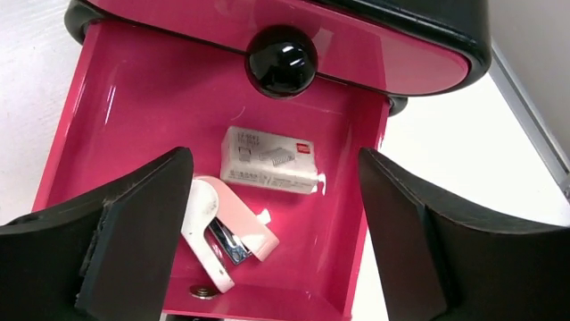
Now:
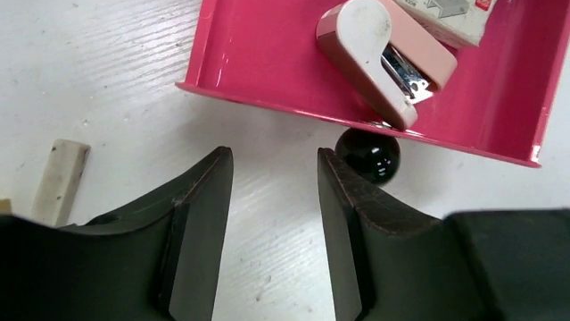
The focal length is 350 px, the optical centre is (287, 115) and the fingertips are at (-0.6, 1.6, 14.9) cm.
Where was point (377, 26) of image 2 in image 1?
[205, 206]
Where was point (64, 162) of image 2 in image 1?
out of view
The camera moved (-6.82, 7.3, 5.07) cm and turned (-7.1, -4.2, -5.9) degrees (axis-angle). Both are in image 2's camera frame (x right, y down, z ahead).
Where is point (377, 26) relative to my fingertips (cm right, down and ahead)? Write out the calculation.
Same point in image 1: (205, 206)
Lens distortion: small
Without the rotation = (205, 206) rotated by (7.1, 4.2, 5.9) degrees = (227, 153)
Parallax in x = 227 − 377 = -150 px
Pixels from centre = 227 − 287 = -60 px
Depth = (focal length × move right − pixels from centre × move ahead) ÷ parallax = (350 × (-6.82) − (-60) × 5.07) ÷ (-150) = (-2387 − (-304.2)) ÷ (-150) = -2082.8 ÷ (-150) = 13.9 cm
Right of the camera = (x − centre x) × depth ÷ focal length = (377 − 287) × 13.9 ÷ 350 = 3.6 cm
Down from the camera = (y − centre y) × depth ÷ focal length = (26 − 115) × 13.9 ÷ 350 = -3.5 cm
Offset = (right, down, depth) − fingertips = (3.6, -3.5, 13.9) − (-0.6, 1.6, 14.9) = (4.2, -5.1, -1.0) cm
Between the fingers? no
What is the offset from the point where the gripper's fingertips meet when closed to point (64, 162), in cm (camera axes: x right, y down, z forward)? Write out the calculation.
Same point in image 1: out of view, so can't triangulate
Depth ≈ 16.2 cm
Right of the camera ≈ -10.5 cm
Down from the camera ≈ 2.2 cm
Offset = (right, down, depth) − fingertips = (-10.5, 2.2, 16.2) − (-0.6, 1.6, 14.9) = (-9.9, 0.6, 1.3) cm
Between the fingers? no
